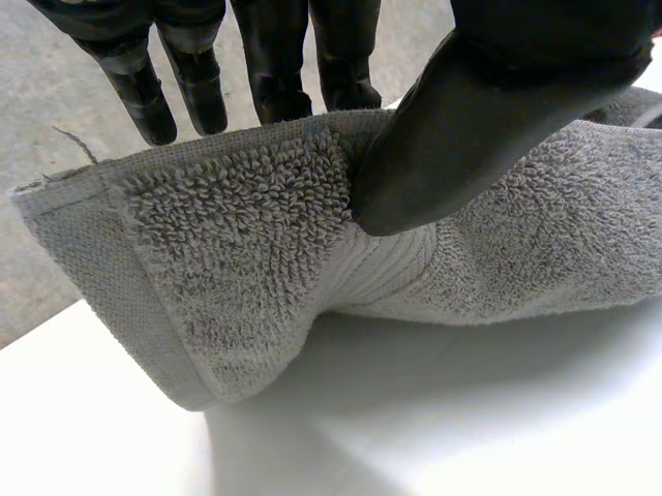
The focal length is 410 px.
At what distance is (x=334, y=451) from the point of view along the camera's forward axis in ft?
0.751

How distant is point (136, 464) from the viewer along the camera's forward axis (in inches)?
10.82

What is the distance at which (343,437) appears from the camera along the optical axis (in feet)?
0.769

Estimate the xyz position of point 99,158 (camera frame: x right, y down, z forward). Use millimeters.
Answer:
(-342, -137, 593)

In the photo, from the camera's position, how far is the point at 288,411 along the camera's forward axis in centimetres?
26.3

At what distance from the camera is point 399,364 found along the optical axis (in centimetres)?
26.5

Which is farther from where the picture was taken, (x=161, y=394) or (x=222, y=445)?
(x=161, y=394)

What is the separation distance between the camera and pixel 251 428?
10.38 inches

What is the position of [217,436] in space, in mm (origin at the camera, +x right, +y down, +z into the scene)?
(-76, 123, 268)

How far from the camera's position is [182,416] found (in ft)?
0.973

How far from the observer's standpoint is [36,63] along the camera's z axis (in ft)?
1.741

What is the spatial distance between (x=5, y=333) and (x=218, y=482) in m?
0.488

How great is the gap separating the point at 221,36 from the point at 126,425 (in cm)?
62.4

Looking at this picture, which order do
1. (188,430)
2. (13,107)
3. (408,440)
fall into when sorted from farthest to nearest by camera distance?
(13,107), (188,430), (408,440)

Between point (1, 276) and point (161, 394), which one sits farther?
point (1, 276)

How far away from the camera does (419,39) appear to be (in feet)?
3.298

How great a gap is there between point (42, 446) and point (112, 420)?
0.206 ft

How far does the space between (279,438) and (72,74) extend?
22.72 inches

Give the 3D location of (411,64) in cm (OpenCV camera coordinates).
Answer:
(19.6, -46.4, 100.1)

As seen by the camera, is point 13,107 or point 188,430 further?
point 13,107

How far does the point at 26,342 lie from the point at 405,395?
532mm

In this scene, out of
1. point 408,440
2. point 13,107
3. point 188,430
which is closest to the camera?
point 408,440

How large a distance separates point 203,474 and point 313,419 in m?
0.076
